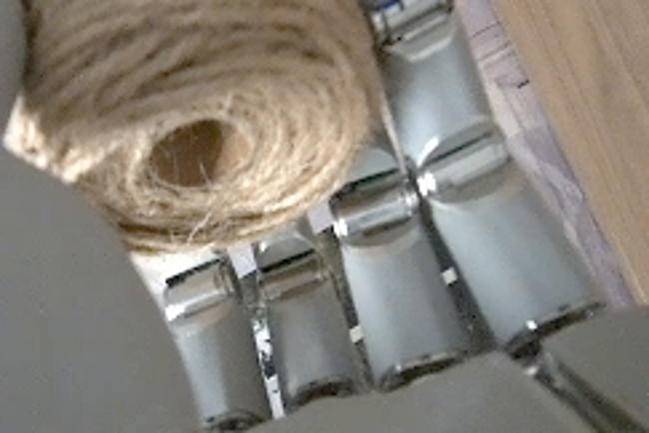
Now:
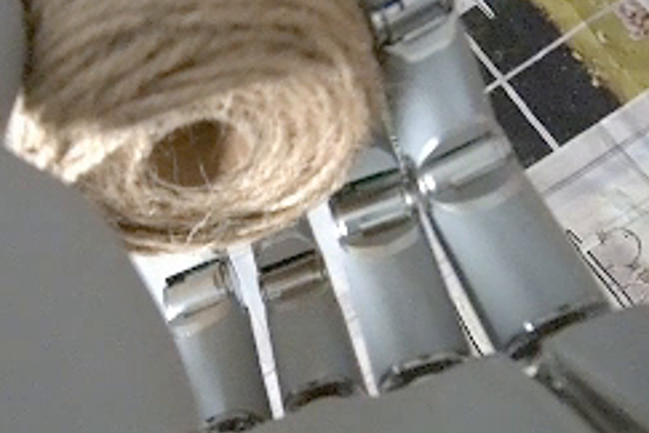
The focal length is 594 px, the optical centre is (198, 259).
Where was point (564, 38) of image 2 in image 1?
out of view
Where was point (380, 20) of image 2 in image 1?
moved
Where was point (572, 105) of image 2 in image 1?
out of view
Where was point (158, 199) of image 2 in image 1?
moved
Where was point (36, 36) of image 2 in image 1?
moved
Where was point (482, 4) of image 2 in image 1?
out of view
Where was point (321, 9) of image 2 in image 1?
moved
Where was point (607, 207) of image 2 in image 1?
hidden
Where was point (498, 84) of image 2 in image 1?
out of view
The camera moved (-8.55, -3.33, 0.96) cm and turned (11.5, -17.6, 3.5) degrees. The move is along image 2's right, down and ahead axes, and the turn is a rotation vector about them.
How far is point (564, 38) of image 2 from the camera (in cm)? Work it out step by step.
Same point in image 1: out of view, so can't triangulate
Estimated depth ≈ 52.2 cm
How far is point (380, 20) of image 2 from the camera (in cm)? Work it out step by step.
Same point in image 1: it moved, so can't triangulate
Estimated depth ≈ 10.4 cm
